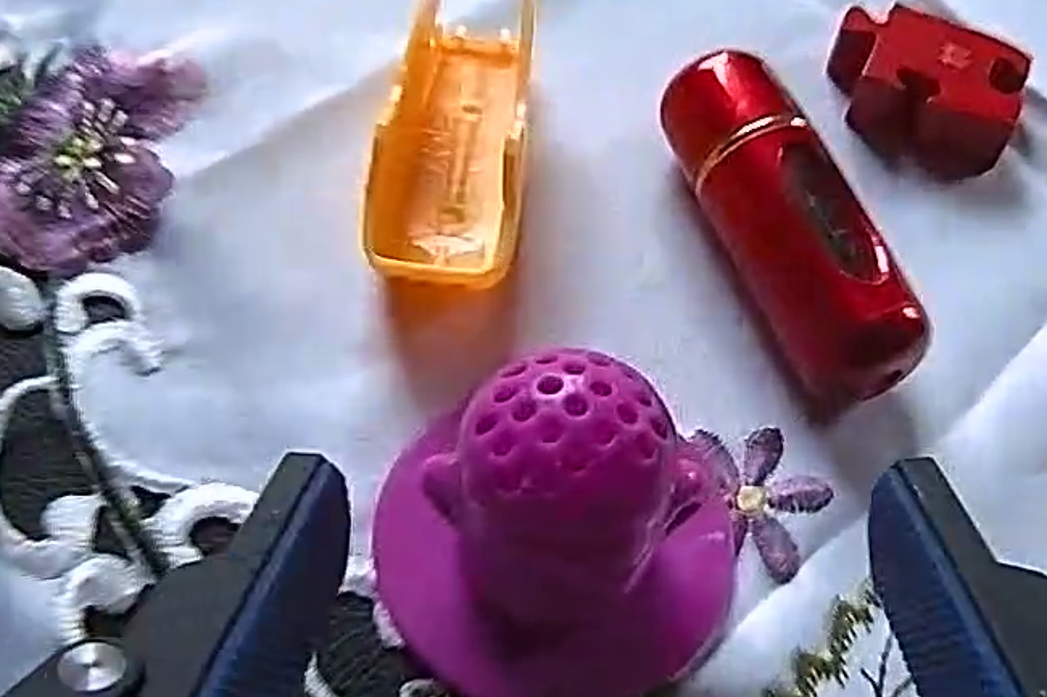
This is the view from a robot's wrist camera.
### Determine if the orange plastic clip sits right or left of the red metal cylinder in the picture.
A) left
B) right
A

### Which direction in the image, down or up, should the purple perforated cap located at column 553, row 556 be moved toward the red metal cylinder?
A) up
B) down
A

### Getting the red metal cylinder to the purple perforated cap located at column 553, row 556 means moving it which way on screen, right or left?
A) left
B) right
A

